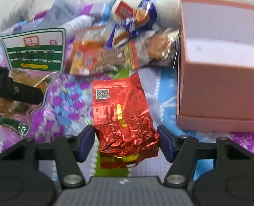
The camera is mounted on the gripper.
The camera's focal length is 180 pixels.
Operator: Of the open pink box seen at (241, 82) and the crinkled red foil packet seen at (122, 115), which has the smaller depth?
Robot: crinkled red foil packet
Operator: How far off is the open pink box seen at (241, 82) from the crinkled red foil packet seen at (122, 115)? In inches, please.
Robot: 5.6
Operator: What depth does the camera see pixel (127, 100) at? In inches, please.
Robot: 6.2
